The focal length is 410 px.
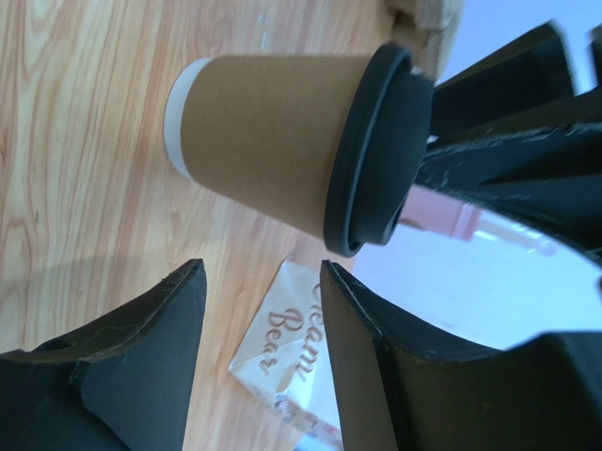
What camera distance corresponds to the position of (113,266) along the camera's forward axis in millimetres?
175

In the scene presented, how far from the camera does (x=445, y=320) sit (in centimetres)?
69.1

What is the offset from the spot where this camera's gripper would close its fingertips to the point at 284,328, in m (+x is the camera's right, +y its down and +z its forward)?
(-0.001, 0.070, 0.192)

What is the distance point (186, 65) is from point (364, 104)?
93 mm

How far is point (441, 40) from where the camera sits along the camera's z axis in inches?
18.32

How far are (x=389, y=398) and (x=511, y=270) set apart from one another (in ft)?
2.16

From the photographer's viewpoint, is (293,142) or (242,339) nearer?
(293,142)

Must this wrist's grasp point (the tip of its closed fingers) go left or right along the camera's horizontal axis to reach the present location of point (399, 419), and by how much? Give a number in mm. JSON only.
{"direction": "right", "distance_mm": 30}

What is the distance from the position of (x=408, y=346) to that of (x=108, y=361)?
0.05 meters

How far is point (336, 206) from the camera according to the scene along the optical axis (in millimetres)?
147

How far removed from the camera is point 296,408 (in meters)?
0.32

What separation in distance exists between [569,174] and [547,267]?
54.9 centimetres

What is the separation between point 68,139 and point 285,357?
246 millimetres

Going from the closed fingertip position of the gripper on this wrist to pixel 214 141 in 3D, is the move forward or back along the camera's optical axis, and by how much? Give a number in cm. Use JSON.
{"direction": "forward", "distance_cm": 2.1}

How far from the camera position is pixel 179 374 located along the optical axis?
105 mm

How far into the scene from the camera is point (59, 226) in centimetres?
14.2

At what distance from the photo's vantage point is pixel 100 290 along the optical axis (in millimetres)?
172

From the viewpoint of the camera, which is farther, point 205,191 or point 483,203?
point 205,191

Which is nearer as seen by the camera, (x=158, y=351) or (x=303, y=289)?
(x=158, y=351)

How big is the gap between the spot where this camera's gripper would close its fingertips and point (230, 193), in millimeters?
51

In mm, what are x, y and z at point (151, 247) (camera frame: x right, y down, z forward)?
(-75, 11, 196)

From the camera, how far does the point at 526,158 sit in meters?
0.16

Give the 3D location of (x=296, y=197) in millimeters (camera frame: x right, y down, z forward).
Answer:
(-2, -11, 158)

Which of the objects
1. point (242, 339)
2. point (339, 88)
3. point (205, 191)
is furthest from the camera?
point (242, 339)

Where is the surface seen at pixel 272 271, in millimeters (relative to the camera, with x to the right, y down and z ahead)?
(-26, 41, 363)

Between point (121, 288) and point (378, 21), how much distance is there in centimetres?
39.2

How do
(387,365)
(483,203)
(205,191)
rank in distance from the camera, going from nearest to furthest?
(387,365), (483,203), (205,191)
